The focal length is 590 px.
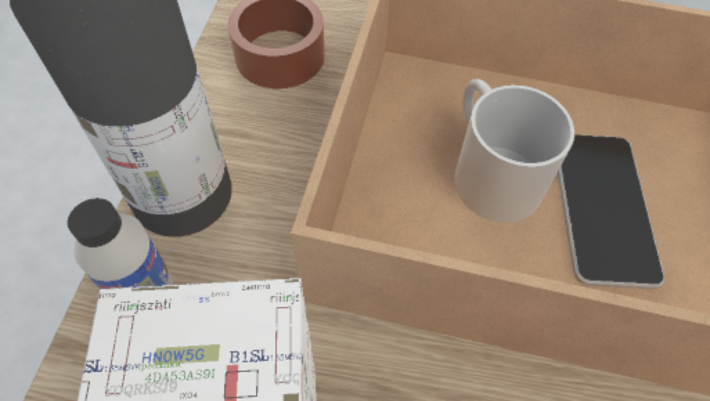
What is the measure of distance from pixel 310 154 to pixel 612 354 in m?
0.31

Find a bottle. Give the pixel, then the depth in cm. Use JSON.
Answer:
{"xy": [115, 248], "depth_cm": 40.2}

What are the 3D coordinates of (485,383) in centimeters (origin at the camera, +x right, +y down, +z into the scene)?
(9.9, 13.9, 45.5)

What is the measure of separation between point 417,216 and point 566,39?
23.0cm

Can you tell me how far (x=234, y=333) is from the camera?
0.937 feet

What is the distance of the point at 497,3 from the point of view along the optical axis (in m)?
0.54

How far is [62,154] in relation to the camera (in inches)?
64.64

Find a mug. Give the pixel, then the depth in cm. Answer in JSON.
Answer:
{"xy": [516, 137], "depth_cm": 54.0}

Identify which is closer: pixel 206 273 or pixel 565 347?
pixel 565 347

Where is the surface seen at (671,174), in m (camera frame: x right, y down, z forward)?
(0.304, -0.024, 0.550)

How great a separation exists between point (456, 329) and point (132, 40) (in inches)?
12.09

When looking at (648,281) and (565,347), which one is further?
(648,281)

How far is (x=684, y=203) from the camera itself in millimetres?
534

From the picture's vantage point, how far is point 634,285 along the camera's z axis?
0.48 m

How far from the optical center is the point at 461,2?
0.55 meters

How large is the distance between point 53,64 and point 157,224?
0.611 ft

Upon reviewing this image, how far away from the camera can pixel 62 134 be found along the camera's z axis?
167.6 centimetres

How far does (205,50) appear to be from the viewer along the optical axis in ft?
2.06
